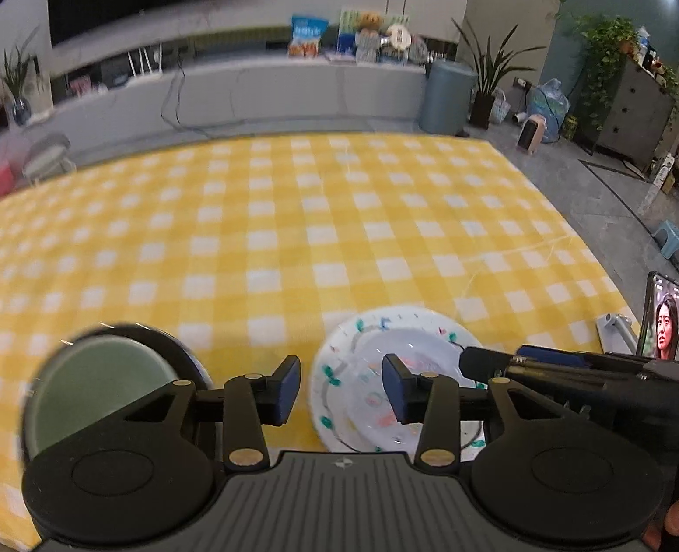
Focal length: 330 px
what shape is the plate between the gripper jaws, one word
Round

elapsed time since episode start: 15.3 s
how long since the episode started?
15.3 s since start

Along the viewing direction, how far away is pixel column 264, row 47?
It's about 4.5 feet away.

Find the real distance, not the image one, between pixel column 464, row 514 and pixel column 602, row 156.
roughly 10.2 feet

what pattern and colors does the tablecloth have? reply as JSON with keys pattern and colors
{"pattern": "checked", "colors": ["yellow", "white"]}

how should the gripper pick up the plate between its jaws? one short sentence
Grip it gently by the rim and keep it level.

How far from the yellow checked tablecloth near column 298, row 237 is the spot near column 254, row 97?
Roughly 4.5 feet in a straight line.

